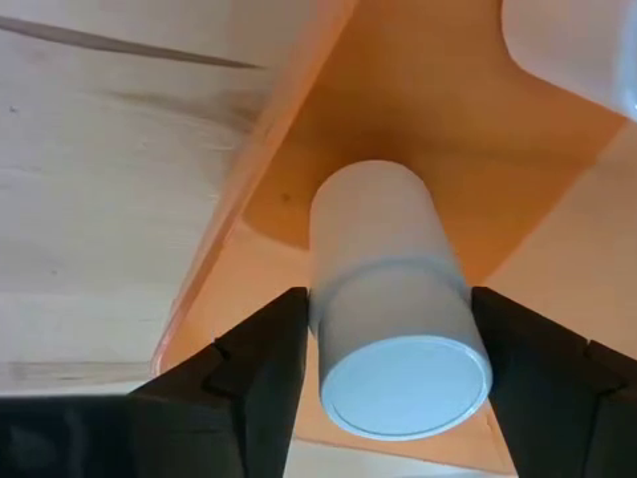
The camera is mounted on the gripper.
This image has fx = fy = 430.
point (x=37, y=81) camera range: 0.12 m
depth to the cap at (x=335, y=337): 0.09 m
distant one of point (x=65, y=385), point (x=7, y=39): point (x=65, y=385)
range the cap at (x=335, y=337) to point (x=7, y=39): 0.11 m
camera range to point (x=628, y=157): 0.15 m
